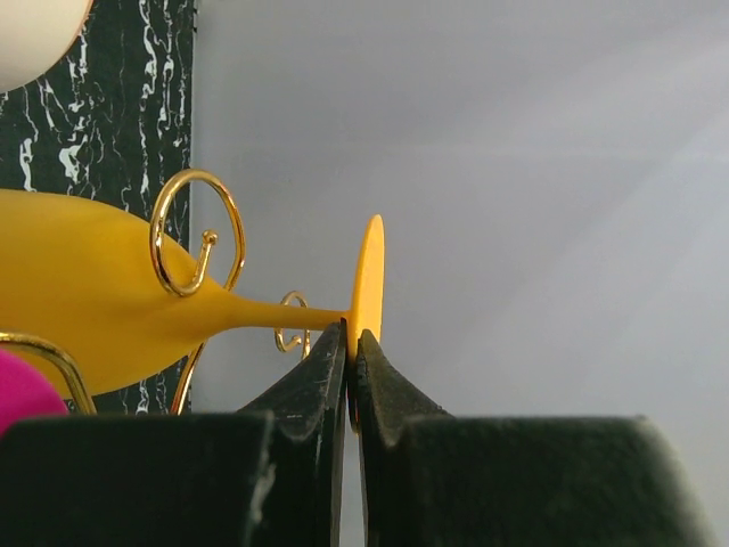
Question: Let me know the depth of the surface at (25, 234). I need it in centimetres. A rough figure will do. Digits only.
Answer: 14

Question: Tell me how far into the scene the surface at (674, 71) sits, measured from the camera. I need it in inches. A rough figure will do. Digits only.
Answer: 24

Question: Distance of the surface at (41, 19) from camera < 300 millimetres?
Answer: yes

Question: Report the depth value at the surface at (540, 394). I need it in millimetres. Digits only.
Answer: 663

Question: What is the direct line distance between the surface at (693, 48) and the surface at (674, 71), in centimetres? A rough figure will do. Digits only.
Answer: 4

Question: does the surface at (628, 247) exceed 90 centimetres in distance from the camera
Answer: no

